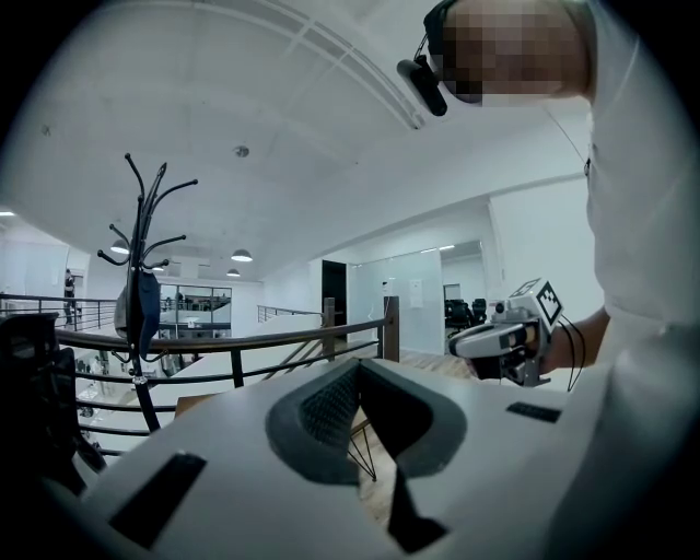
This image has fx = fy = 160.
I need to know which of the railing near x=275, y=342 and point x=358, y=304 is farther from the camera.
Point x=358, y=304

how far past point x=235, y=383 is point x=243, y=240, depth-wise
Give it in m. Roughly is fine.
Approximately 4.0 metres

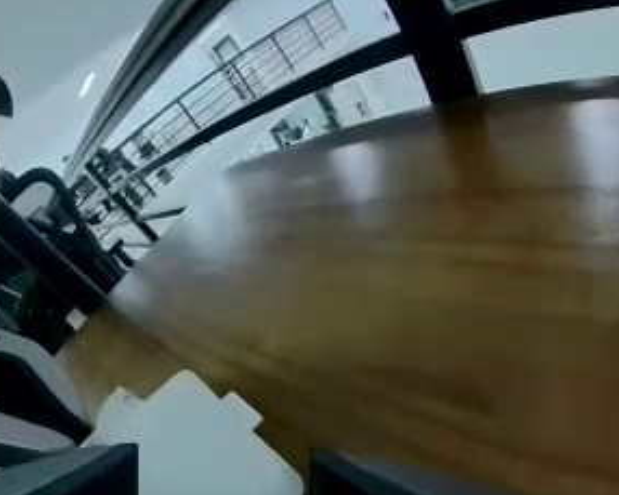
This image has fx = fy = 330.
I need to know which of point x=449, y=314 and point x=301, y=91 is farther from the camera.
Point x=301, y=91

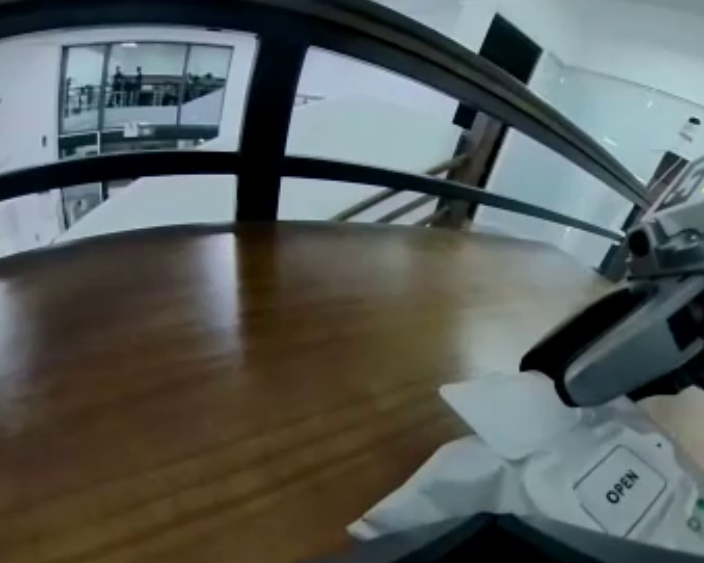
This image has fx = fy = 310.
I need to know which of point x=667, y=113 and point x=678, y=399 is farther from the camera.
Point x=667, y=113

